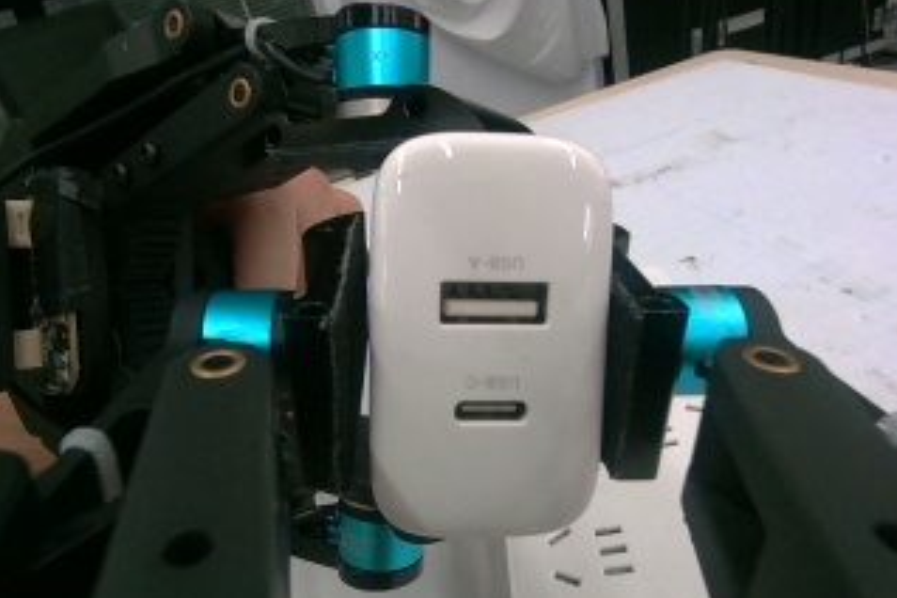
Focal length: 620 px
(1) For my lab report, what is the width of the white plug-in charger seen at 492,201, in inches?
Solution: It's about 1.3 inches across.
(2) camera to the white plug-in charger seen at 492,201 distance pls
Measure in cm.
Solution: Somewhere near 8.2 centimetres.
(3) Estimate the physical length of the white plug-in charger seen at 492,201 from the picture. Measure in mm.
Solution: I'd guess 56 millimetres.
